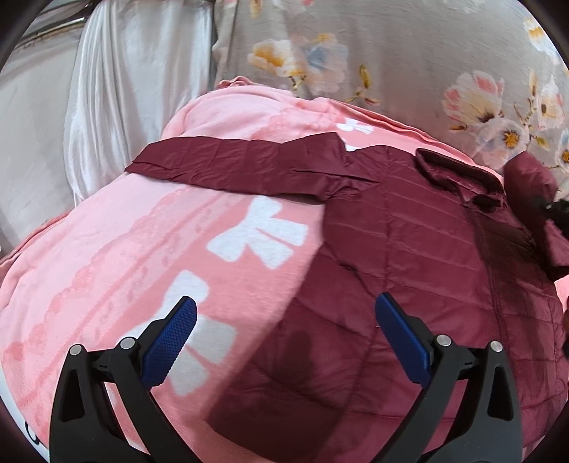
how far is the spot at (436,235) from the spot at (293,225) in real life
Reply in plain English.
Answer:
I'd say 19.8 cm.
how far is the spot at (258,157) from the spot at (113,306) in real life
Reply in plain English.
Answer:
I'd say 32.5 cm.
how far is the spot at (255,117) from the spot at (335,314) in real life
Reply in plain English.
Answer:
I'd say 43.4 cm.
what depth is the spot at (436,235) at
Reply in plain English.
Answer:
It's about 24.5 cm away.
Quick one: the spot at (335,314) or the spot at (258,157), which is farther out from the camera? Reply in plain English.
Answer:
The spot at (258,157), it's more distant.
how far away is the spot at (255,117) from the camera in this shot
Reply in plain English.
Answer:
Its depth is about 43.8 cm.
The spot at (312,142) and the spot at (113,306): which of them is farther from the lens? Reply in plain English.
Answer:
It's the spot at (312,142).
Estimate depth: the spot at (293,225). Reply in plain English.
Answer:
That's 26.9 cm.
